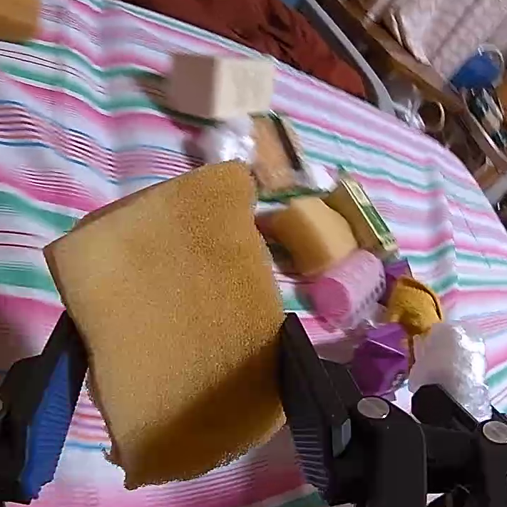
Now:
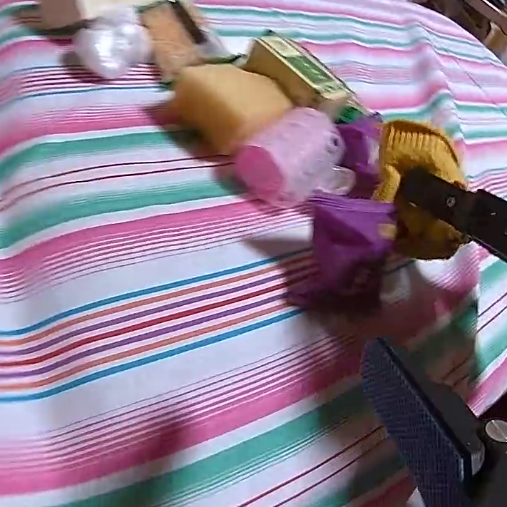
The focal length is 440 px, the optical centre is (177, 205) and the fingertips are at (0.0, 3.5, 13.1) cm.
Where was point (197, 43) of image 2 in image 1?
[294, 168]
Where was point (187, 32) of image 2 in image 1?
[286, 155]
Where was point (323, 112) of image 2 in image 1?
[379, 258]
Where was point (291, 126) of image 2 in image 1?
[359, 268]
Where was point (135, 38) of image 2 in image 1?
[251, 151]
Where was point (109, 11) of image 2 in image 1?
[234, 118]
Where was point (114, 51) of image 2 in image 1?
[234, 159]
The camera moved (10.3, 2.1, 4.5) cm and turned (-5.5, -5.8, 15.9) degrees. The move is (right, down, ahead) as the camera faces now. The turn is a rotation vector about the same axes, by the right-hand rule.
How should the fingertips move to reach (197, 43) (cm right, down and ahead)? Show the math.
Same point in image 1: (294, 168)
Lens distortion: small
Corrected for the turn = (294, 168) rotated by (5.5, 5.8, -15.9) degrees = (323, 85)
Disparity in x = 323 − 197 = 126 px
Pixels from centre = 323 − 177 = 146 px
Depth = (focal length × move right − pixels from centre × move ahead) / disparity = (440 × 10.3 − 146 × 4.5) / 126 = (4532 − 657) / 126 = 3875 / 126 = 30.8 cm
Right of the camera ≈ 1.5 cm
Down from the camera ≈ -11.9 cm
Offset = (right, down, depth) − fingertips = (1.5, -11.9, 30.8) − (0.0, 3.5, 13.1) = (1.5, -15.4, 17.7) cm
Between the fingers? no
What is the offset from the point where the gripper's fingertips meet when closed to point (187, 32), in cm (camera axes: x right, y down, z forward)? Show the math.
Same point in image 1: (286, 155)
Lens distortion: small
Corrected for the turn = (286, 155) rotated by (5.5, 5.8, -15.9) degrees = (312, 74)
Disparity in x = 312 − 187 = 125 px
Pixels from centre = 312 − 177 = 135 px
Depth = (focal length × move right − pixels from centre × move ahead) / disparity = (440 × 10.3 − 135 × 4.5) / 125 = (4532 − 607.5) / 125 = 3924.5 / 125 = 31.4 cm
Right of the camera ≈ 0.8 cm
Down from the camera ≈ -13.1 cm
Offset = (right, down, depth) − fingertips = (0.8, -13.1, 31.4) − (0.0, 3.5, 13.1) = (0.8, -16.6, 18.3) cm
Between the fingers? no
